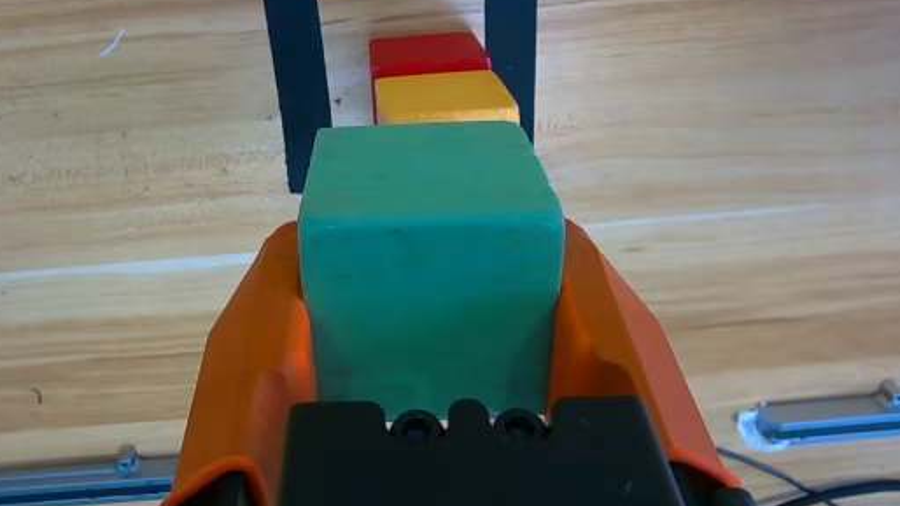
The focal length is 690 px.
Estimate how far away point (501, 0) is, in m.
0.26
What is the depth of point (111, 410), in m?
0.34
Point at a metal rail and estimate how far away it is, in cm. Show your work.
Location: (834, 419)
Endpoints: (836, 397), (842, 442)
Apparent span = √((842 - 836)² + (442 - 397)²) = 45 px
Physical span ≈ 2.2 cm
Depth = focal length · physical span / apparent span = 690 · 2.2 / 45 = 33.7 cm
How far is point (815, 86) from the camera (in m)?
0.28
